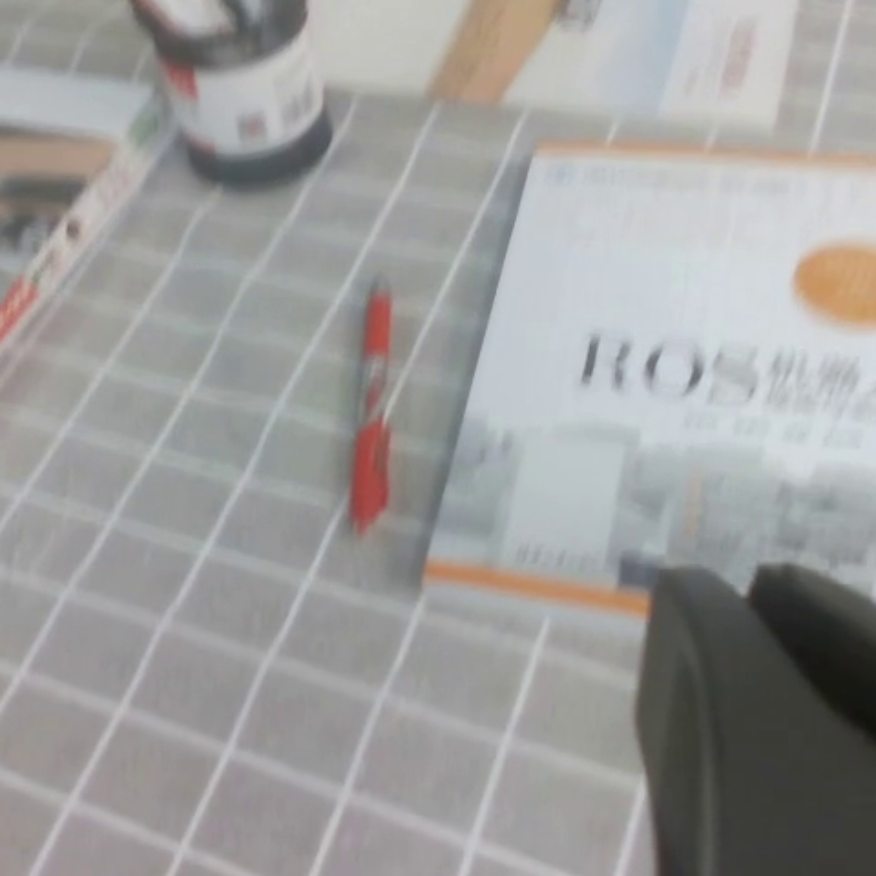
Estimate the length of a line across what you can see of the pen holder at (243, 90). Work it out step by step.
Real size ≈ 7.8 cm
Edges: (167, 97), (316, 68)
Size in the image = sqrt((316 - 167)^2 + (97 - 68)^2) = 152 px
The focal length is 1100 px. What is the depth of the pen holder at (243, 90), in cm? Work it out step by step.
Distance = focal length * real size / size in the image = 1100 * 7.8 / 152 = 56.4 cm
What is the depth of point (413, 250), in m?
0.55
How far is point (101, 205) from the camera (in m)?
0.59
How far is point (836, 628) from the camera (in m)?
0.10
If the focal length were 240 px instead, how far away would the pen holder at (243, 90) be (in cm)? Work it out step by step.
Distance = focal length * real size / size in the image = 240 * 7.8 / 152 = 12.3 cm
